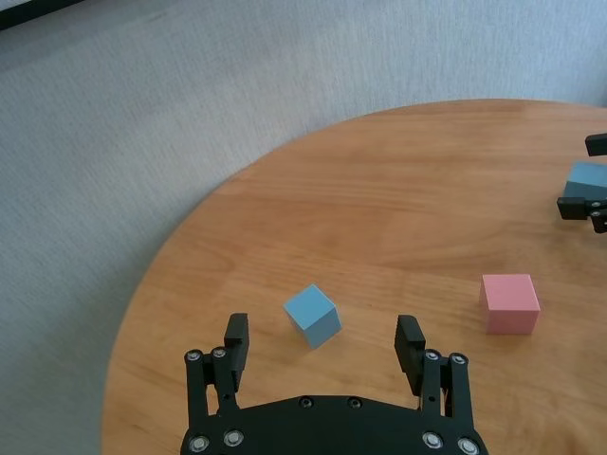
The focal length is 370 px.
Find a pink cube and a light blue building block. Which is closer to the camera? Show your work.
Pink cube: at (508, 298), depth ≈ 24.7 cm
Light blue building block: at (310, 310), depth ≈ 28.0 cm
Depths: 24.7 < 28.0
Closer: pink cube
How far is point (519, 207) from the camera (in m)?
0.34
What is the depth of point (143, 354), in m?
0.33
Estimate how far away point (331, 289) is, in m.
0.33
